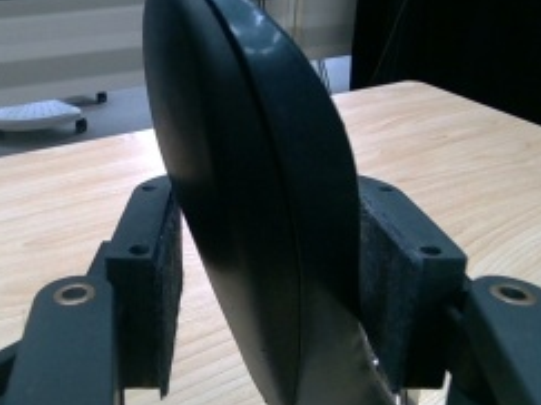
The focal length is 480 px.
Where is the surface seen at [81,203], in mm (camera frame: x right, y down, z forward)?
(-178, 1, 436)

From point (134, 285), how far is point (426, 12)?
1.559 m

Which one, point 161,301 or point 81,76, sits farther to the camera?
point 81,76

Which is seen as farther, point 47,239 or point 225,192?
point 47,239

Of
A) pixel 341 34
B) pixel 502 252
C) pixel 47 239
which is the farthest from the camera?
pixel 341 34

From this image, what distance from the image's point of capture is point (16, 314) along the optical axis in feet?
1.037

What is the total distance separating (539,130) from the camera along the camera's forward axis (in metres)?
0.652

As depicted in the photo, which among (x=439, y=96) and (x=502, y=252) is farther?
(x=439, y=96)

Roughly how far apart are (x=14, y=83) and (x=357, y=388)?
149.7 cm

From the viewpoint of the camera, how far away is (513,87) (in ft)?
4.594

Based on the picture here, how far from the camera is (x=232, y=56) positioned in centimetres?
7.0

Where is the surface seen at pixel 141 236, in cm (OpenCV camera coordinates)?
(-2.1, 0.6, 7.7)

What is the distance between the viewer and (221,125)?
71mm

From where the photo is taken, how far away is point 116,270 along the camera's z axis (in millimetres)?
71

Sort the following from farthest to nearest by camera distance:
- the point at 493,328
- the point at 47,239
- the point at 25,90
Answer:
1. the point at 25,90
2. the point at 47,239
3. the point at 493,328

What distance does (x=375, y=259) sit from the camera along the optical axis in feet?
0.285

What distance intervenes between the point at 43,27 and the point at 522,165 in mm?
1258

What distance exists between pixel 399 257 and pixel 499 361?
0.022 meters

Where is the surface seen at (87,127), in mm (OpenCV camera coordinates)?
(-750, -306, 1893)

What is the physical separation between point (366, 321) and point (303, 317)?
0.018 meters

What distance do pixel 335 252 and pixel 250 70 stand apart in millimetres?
31

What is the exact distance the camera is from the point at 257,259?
76mm

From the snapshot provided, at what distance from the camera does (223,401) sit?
27.8 centimetres
